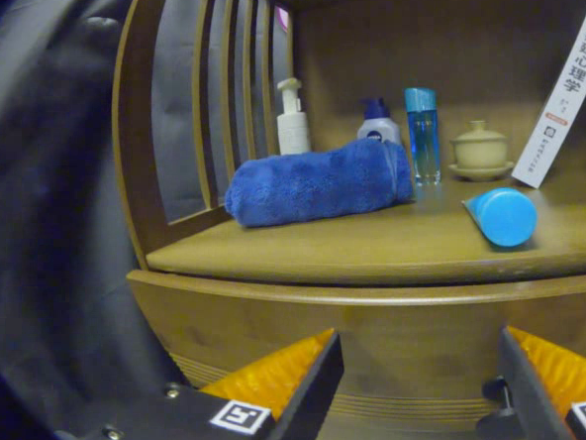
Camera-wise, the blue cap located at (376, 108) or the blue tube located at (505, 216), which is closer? Should be the blue tube.
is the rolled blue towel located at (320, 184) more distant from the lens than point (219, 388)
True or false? true
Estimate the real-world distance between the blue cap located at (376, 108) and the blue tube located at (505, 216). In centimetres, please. I'd say 33.7 cm.
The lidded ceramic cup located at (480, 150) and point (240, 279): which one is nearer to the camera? Point (240, 279) is in front.
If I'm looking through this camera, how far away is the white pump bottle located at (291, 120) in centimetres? I'd say 43.8 cm.
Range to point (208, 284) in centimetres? Approximately 20.0 cm.
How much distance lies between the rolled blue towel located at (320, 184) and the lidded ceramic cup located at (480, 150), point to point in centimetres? Just about 20.5 cm.
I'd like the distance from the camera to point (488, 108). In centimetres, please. Approximately 38.0 cm.
